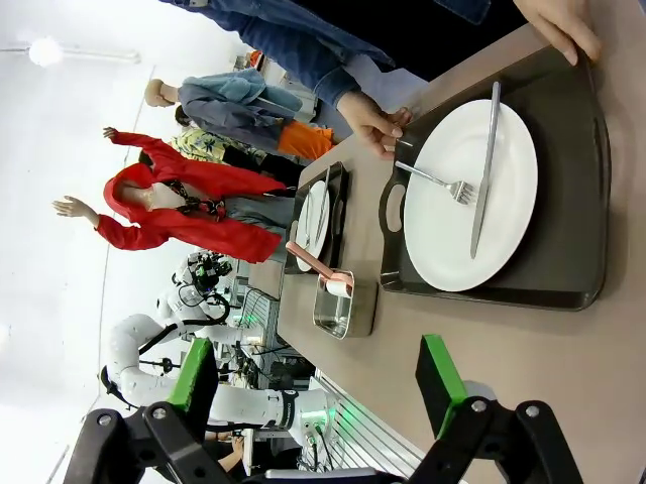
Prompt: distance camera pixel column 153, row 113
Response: Roughly 177.4 in.

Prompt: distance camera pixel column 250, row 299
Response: Roughly 103.5 in.

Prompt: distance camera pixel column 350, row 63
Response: Roughly 150.6 in.

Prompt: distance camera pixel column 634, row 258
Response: Roughly 9.7 in.

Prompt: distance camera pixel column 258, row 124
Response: Roughly 82.6 in.

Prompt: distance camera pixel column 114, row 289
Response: Roughly 171.2 in.

